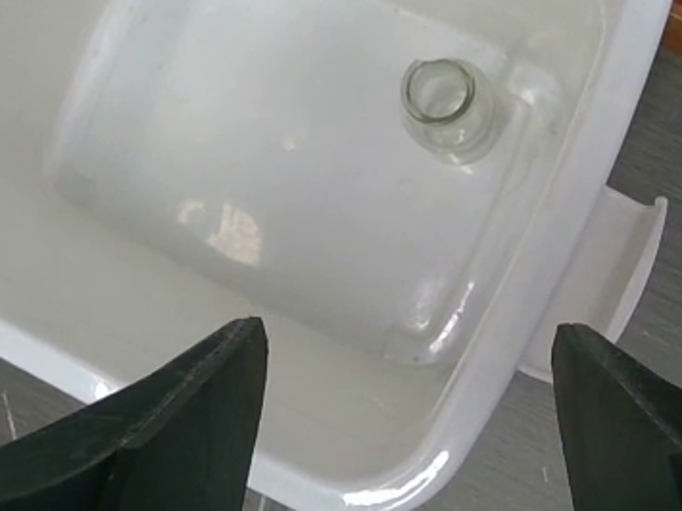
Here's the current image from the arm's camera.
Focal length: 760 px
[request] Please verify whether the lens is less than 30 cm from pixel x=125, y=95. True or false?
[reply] False
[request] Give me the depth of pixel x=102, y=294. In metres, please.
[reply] 0.364 m
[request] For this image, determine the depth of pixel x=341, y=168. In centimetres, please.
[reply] 42.9 cm
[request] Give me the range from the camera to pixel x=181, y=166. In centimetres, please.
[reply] 45.6 cm
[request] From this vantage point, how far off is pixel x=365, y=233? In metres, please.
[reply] 0.423 m
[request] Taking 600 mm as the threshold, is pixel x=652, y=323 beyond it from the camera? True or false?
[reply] False
